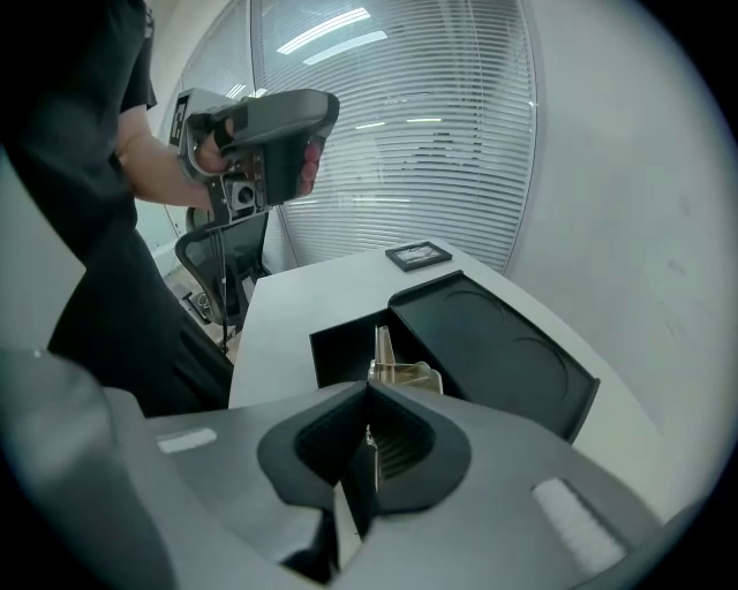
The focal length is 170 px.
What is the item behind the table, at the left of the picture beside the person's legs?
It is a dark office chair.
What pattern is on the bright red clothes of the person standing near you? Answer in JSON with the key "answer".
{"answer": "The person's clothes are not bright red; they are black, and no pattern is plain to see."}
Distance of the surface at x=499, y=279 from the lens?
373 mm.
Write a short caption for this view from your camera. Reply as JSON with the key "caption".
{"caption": "A fisheye view over a gripper reaching toward a white table, with a person in black holding a handheld device nearby"}
